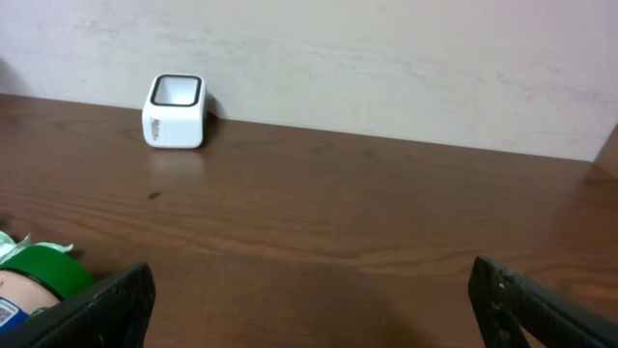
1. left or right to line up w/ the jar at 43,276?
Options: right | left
left
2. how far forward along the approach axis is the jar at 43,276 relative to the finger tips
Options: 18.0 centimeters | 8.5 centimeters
8.5 centimeters
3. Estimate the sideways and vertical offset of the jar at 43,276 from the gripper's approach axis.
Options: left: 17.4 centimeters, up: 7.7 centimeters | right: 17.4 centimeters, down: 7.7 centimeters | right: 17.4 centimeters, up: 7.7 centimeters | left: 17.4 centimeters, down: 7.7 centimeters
left: 17.4 centimeters, down: 7.7 centimeters
